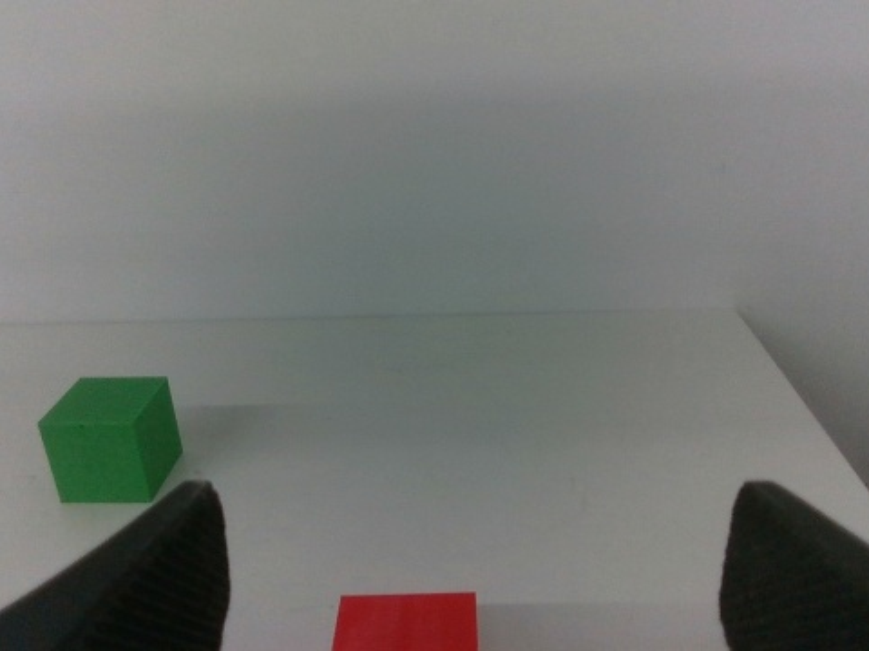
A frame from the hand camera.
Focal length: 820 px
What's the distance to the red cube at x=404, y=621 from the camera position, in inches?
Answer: roughly 11.5 inches
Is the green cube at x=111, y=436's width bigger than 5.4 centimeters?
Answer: yes
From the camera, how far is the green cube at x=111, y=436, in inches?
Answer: roughly 17.0 inches
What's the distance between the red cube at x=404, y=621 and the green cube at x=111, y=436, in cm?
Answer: roughly 21.6 centimeters
